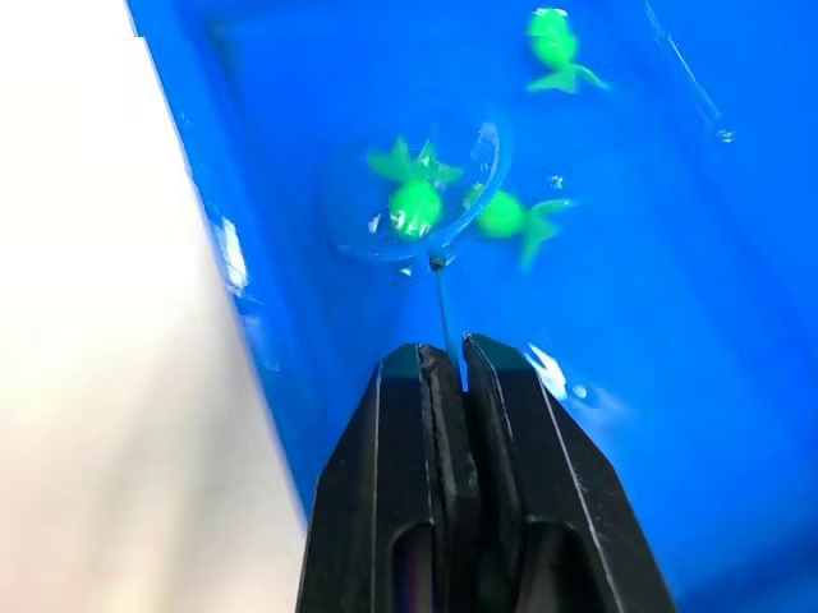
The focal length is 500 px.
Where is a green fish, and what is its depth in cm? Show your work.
Location: (416, 206)
Endpoints: (392, 231), (433, 189)
Size in pixels = sqrt((433 - 392)^2 + (231 - 189)^2) = 59 px
Actual size ≈ 2.0 cm
Depth = focal length * actual size / size in pixels = 500 * 2.0 / 59 = 16.9 cm
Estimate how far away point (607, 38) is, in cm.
20.2
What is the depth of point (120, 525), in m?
0.16
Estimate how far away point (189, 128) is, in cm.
12.1
